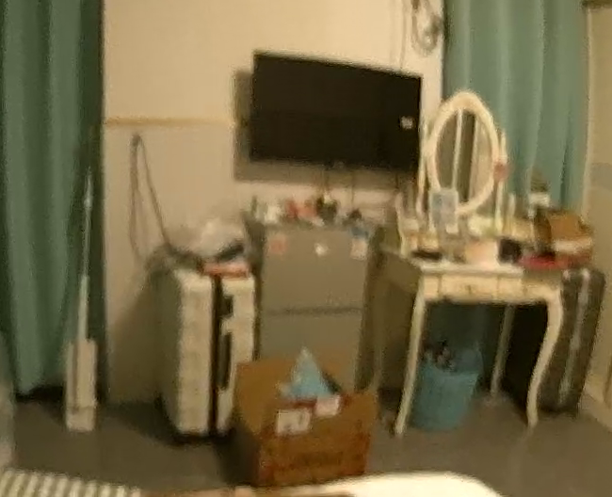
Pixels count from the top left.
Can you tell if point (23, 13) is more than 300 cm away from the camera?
no
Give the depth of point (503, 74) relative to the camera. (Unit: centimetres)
249.9
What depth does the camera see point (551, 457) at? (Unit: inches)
85.7
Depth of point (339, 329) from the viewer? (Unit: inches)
84.2
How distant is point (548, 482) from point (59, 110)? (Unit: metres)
2.366
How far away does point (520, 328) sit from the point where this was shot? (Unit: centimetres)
263.5
